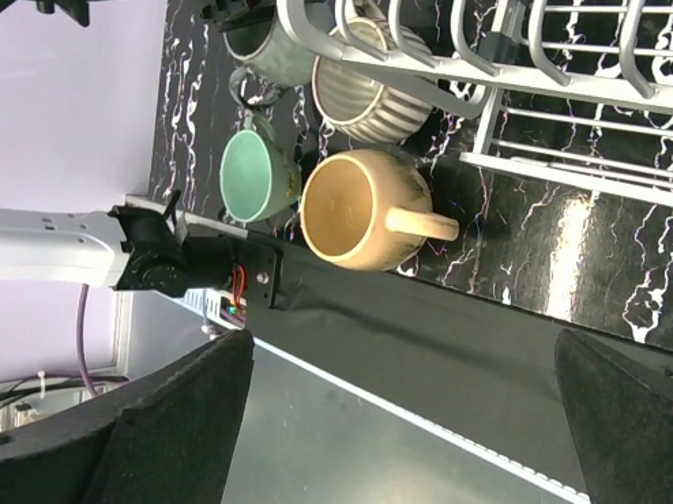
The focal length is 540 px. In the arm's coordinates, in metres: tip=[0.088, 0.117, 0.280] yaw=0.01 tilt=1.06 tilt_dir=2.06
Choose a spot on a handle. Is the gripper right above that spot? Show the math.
Handle: pixel (420, 224)
Going straight down, the gripper lands at: (659, 299)
Error right in the picture ≈ -0.144 m
Error up in the picture ≈ 0.055 m
Picture right, in the arm's axes = (cos(yaw), sin(yaw)) = (cos(0.01), sin(0.01)) = (1.000, 0.010)
Picture up, in the arm's axes = (-sin(yaw), cos(yaw)) = (-0.010, 1.000)
Move = error right × picture right + error up × picture up = -0.144 × (1.000, 0.010) + 0.055 × (-0.010, 1.000) = (-0.145, 0.054) m
New position = tip + move = (0.088, 0.117) + (-0.145, 0.054) = (-0.057, 0.171) m
Distance to move = √((-0.145)² + 0.054²) = 0.155 m
Lined up (within 0.02 m)? 0.155 ≥ 0.02, so no
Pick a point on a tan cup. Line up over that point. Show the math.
Tan cup: pixel (343, 213)
Going straight down, the gripper lands at: (659, 299)
Error right in the picture ≈ -0.244 m
Error up in the picture ≈ 0.072 m
Picture right, in the arm's axes = (cos(yaw), sin(yaw)) = (cos(0.01), sin(0.01)) = (1.000, 0.010)
Picture up, in the arm's axes = (-sin(yaw), cos(yaw)) = (-0.010, 1.000)
Move = error right × picture right + error up × picture up = -0.244 × (1.000, 0.010) + 0.072 × (-0.010, 1.000) = (-0.245, 0.070) m
New position = tip + move = (0.088, 0.117) + (-0.245, 0.070) = (-0.157, 0.187) m
Distance to move = √((-0.245)² + 0.070²) = 0.255 m
Already lined up (within 0.02 m)? 0.255 ≥ 0.02, so no
